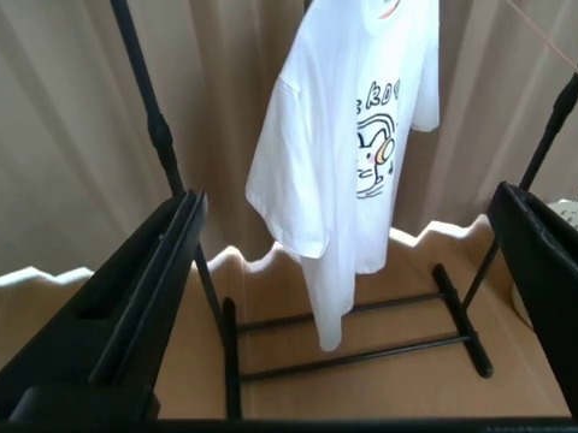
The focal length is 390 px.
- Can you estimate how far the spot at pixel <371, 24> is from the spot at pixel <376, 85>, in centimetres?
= 11
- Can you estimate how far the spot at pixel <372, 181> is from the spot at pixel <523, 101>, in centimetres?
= 70
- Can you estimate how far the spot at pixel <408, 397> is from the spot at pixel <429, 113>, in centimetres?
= 81
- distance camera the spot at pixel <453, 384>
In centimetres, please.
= 114
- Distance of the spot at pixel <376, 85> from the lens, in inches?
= 24
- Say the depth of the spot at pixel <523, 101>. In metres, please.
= 1.13
